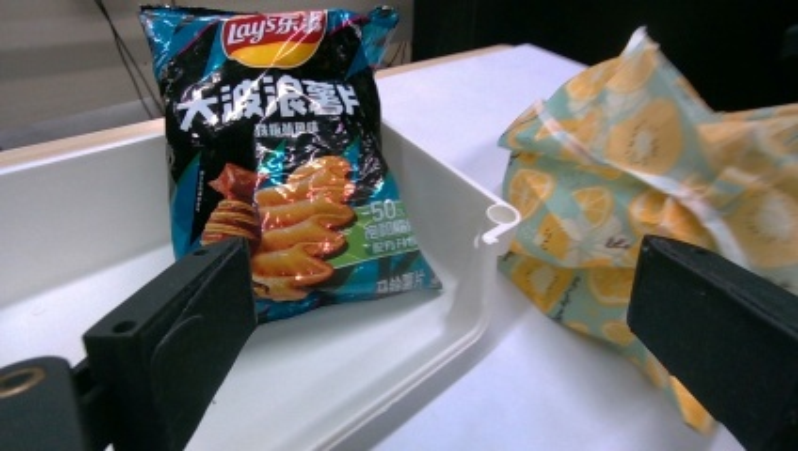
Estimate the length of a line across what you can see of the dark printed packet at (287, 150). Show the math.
Real span ≈ 12.3 cm
Edges: (172, 169), (378, 136)
Span in the image = √((378 - 172)² + (169 - 136)²) = 209 px
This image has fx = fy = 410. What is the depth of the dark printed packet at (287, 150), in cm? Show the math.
Distance from the camera = focal length · real span / span in the image = 410 · 12.3 / 209 = 24.1 cm
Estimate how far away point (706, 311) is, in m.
0.070
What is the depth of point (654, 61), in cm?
23.7
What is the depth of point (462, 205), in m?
0.261
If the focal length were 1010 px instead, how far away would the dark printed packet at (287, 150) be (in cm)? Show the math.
Distance from the camera = focal length · real span / span in the image = 1010 · 12.3 / 209 = 59.4 cm
